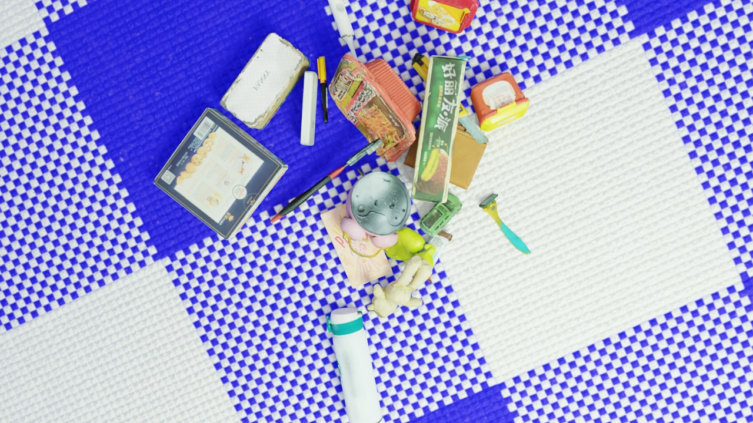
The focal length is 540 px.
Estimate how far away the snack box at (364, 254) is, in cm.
103.4
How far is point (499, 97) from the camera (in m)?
0.934
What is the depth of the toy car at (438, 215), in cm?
100.9
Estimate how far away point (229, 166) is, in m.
1.002
